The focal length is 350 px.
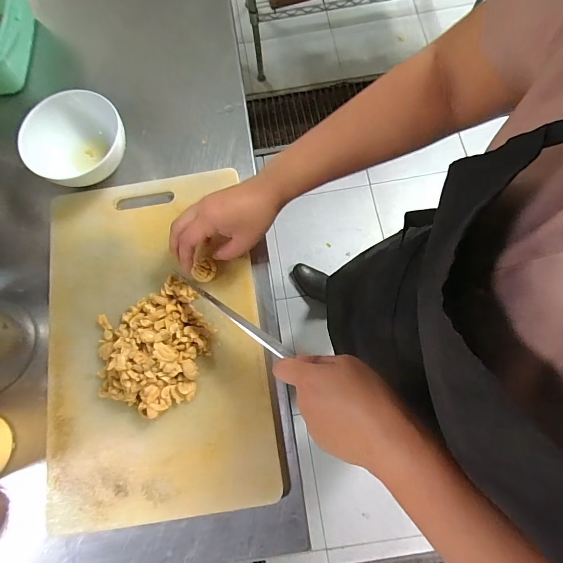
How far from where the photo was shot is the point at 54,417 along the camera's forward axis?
0.403 metres

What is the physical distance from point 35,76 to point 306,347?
1.071 metres

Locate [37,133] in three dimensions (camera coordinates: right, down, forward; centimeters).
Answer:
(-32.4, -19.6, 46.5)

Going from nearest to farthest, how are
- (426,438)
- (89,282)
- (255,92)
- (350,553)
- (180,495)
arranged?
(426,438), (180,495), (89,282), (350,553), (255,92)

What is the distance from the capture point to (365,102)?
326mm

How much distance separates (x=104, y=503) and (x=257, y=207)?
0.357m

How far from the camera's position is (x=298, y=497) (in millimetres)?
384

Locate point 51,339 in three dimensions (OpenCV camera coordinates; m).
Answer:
(-0.281, 0.071, 0.428)

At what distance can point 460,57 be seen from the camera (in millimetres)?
278

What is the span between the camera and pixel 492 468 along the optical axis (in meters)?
0.199

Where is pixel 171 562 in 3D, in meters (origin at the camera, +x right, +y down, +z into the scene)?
(-0.116, 0.295, 0.368)

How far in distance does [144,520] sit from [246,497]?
110 mm

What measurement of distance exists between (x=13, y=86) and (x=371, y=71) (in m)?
1.574

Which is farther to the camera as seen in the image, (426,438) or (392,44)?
(392,44)

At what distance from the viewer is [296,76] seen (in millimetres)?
1644

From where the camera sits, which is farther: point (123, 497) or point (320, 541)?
point (320, 541)

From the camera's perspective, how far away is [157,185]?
0.476 meters

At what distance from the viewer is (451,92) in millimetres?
296

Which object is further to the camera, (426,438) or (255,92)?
(255,92)

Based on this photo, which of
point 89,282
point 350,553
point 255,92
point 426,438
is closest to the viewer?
point 426,438

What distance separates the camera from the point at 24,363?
435mm

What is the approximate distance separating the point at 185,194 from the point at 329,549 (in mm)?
1213

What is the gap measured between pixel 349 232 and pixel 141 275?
1.049 m
